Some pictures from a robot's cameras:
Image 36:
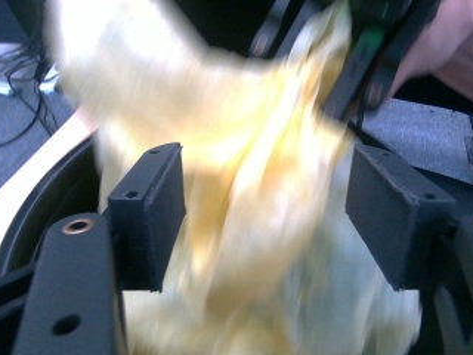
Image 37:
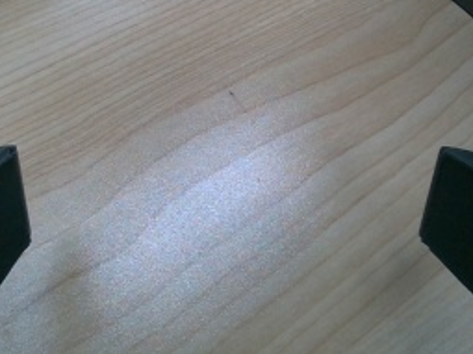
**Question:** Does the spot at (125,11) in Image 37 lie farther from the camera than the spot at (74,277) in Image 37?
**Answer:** yes

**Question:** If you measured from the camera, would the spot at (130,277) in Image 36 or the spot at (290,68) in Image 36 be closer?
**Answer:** Depth-wise, of the spot at (130,277) in Image 36 and the spot at (290,68) in Image 36, the nearer is the spot at (130,277) in Image 36.

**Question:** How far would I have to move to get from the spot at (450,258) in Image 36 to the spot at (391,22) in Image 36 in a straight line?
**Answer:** The distance of the spot at (450,258) in Image 36 from the spot at (391,22) in Image 36 is about 4.7 inches.

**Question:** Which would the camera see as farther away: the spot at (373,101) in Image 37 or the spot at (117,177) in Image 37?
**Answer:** Measured from the camera, the farther of the spot at (373,101) in Image 37 and the spot at (117,177) in Image 37 is the spot at (373,101) in Image 37.

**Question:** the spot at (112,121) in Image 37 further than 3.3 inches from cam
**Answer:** yes

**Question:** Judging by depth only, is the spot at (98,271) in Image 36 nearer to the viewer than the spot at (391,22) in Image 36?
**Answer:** yes

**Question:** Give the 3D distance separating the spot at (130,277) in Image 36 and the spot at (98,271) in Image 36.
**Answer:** The spot at (130,277) in Image 36 and the spot at (98,271) in Image 36 are 0.9 inches apart.

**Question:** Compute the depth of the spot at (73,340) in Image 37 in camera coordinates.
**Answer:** The range from the camera to the spot at (73,340) in Image 37 is 4.1 inches.

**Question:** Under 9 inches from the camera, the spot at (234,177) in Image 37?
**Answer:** yes

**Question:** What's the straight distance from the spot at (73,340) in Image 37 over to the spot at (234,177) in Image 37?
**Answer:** The distance of the spot at (73,340) in Image 37 from the spot at (234,177) in Image 37 is about 2.6 inches.

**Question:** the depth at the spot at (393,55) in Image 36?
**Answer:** The depth of the spot at (393,55) in Image 36 is 5.8 inches.

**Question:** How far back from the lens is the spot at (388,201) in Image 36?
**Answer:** The distance from the camera to the spot at (388,201) in Image 36 comes out to 3.4 inches.

